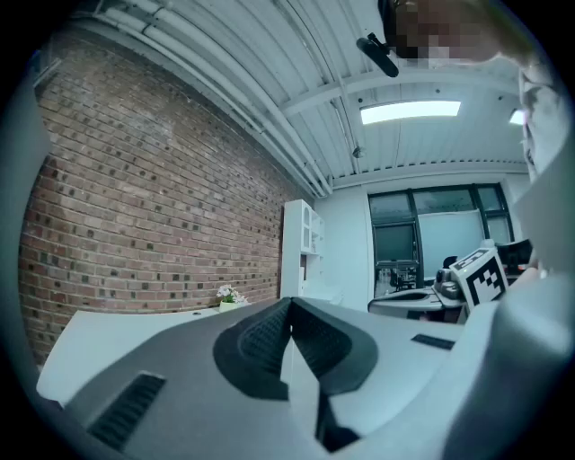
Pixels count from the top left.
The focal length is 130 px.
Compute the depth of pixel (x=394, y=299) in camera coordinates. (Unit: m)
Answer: 0.168
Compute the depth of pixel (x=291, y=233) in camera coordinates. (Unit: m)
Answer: 1.642
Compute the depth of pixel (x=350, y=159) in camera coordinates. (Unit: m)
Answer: 2.228
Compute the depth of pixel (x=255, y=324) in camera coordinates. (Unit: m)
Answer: 0.071
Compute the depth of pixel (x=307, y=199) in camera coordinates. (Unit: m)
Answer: 2.725
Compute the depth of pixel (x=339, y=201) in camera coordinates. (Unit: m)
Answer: 2.714
